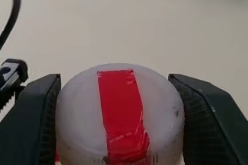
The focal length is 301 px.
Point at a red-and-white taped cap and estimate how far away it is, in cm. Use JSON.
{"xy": [119, 125], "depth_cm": 7.9}
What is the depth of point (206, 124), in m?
0.074
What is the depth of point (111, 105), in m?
0.083
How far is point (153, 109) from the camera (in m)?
0.082
